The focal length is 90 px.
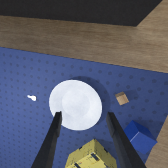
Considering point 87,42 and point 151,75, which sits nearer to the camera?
point 151,75

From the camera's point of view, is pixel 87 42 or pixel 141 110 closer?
pixel 141 110

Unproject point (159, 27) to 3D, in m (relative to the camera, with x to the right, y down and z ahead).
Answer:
(0.623, -0.467, 0.766)

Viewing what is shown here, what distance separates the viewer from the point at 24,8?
72.6 centimetres

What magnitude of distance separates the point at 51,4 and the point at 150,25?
0.81m

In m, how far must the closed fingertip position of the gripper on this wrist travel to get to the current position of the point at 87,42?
0.88

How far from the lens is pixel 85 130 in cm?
34.5

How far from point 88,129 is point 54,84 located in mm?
217

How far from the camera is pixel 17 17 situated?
93.4 cm

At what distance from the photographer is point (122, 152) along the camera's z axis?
0.297 feet

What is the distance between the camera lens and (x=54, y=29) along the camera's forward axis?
90.1 cm

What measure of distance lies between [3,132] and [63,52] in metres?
0.80

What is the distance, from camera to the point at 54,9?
0.68 m

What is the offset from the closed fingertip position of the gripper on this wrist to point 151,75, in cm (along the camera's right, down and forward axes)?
(19.4, -7.0, 13.7)

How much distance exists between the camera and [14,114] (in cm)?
39.0

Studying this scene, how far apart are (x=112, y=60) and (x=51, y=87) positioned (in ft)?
2.36

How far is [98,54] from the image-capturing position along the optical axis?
34.95 inches

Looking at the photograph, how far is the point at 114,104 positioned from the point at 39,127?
335 mm

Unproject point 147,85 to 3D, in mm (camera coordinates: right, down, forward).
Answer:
(188, 4, 274)

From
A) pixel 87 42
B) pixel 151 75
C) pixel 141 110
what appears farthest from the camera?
pixel 87 42

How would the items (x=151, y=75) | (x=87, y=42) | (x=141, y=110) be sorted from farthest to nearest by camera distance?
(x=87, y=42) → (x=141, y=110) → (x=151, y=75)

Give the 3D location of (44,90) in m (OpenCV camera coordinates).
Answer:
(-0.157, 0.025, 0.337)

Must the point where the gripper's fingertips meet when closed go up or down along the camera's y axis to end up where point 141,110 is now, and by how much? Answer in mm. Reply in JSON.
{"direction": "down", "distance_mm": 40}

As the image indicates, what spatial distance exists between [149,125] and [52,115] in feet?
1.14

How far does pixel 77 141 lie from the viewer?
36.2cm
